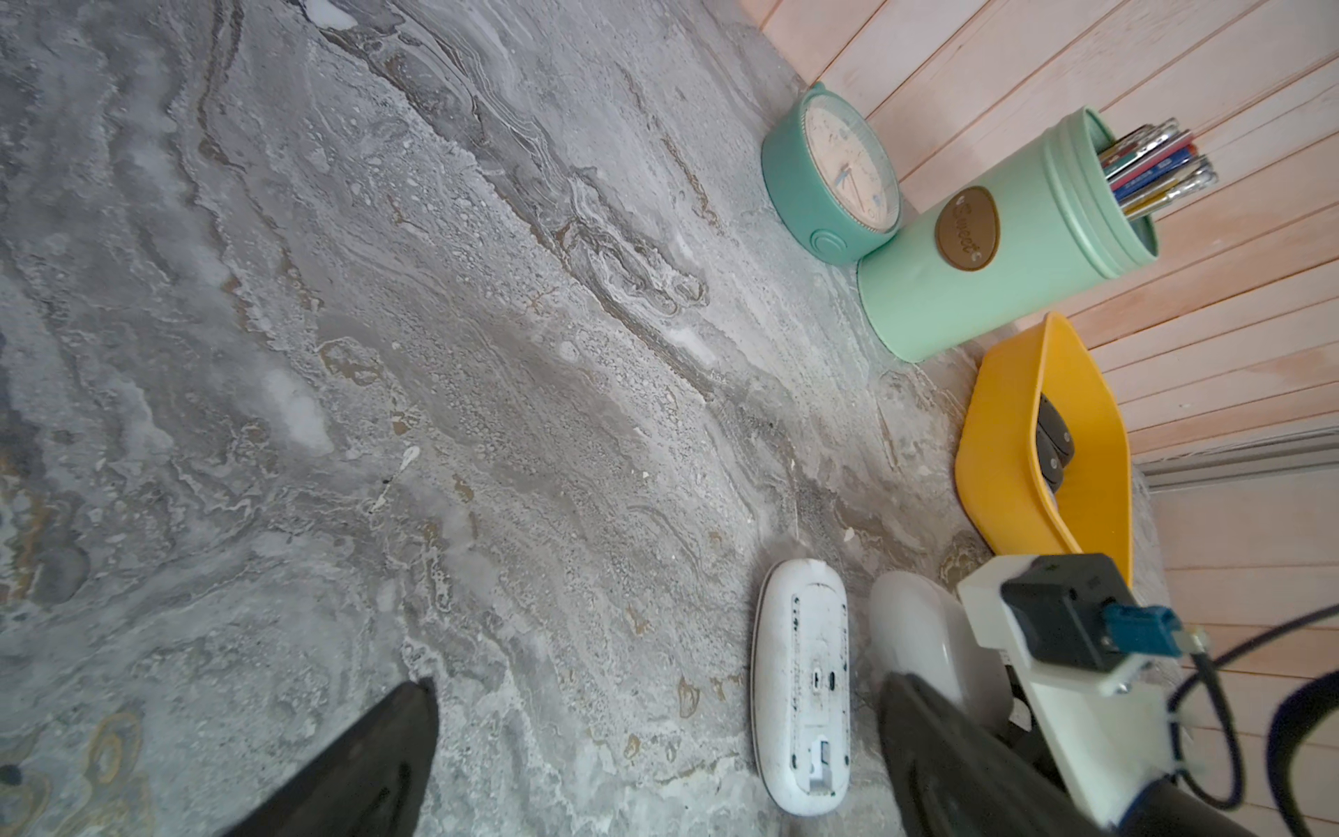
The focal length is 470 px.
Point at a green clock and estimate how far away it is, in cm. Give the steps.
Position in the image: (830, 178)
Edge pixels: (787, 112), (874, 249)
Size in the image = √((874 − 787)² + (249 − 112)²) = 162 px
True size ≈ 11.2 cm
Distance from the camera = focal length × true size ÷ size in the image = 470 × 11.2 ÷ 162 = 32.5 cm
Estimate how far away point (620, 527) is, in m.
0.225
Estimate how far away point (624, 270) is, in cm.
26.5
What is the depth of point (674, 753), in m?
0.212
